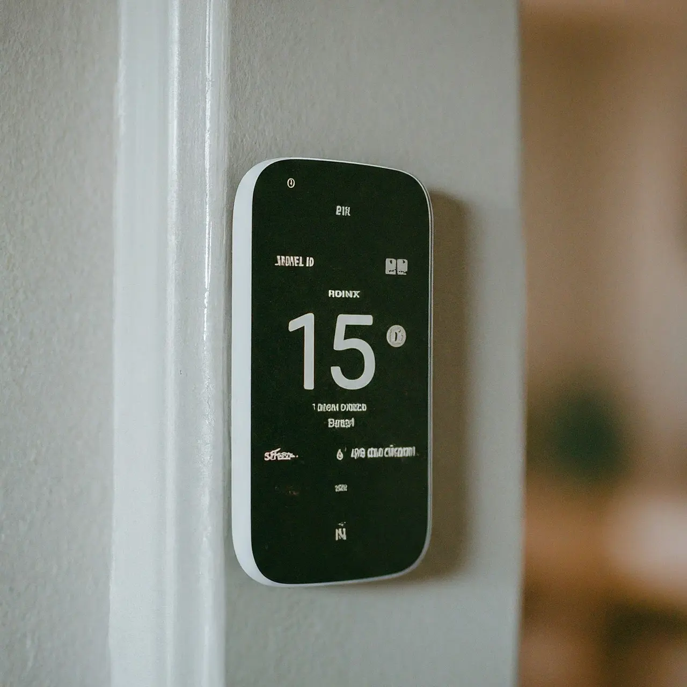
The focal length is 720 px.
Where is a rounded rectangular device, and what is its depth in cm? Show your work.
Pixel: (330, 371)
Edge pixels: (327, 584), (330, 161)
Size in pixels = sqrt((330 - 327)^2 + (584 - 161)^2) = 423 px
True size ≈ 13.8 cm
Distance = focal length * true size / size in pixels = 720 * 13.8 / 423 = 23.5 cm
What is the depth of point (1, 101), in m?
0.265
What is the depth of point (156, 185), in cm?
25.1
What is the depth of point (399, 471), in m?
0.245
